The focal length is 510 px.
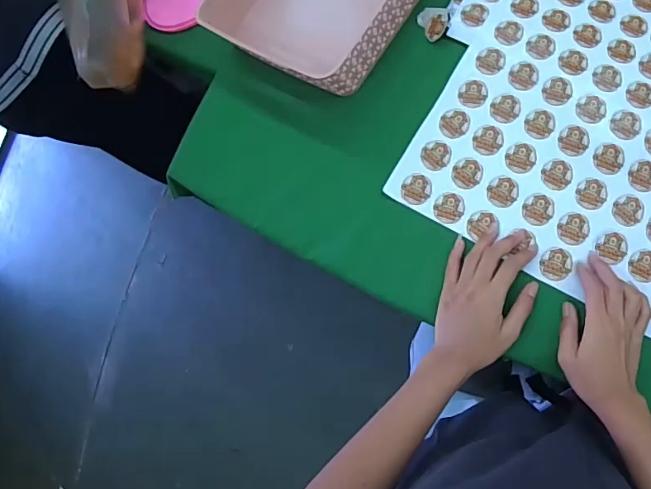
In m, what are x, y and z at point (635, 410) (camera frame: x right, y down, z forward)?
(0.247, 0.149, 0.352)

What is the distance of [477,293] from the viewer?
433 millimetres

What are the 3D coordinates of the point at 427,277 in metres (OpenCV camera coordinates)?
(0.099, 0.032, 0.489)

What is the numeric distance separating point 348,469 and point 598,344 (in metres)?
0.233

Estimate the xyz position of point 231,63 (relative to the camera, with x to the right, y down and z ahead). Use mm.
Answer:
(-132, -223, 619)

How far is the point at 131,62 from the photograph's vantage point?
67.8 centimetres

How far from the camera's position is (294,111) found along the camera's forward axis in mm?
574

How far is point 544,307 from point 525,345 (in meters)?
0.039

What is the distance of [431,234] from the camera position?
0.493 m

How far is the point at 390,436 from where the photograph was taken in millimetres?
401

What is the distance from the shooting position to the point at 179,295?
160.1cm

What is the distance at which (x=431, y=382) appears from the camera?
41.6 cm

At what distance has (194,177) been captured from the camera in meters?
0.623

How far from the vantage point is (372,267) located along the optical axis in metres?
0.515
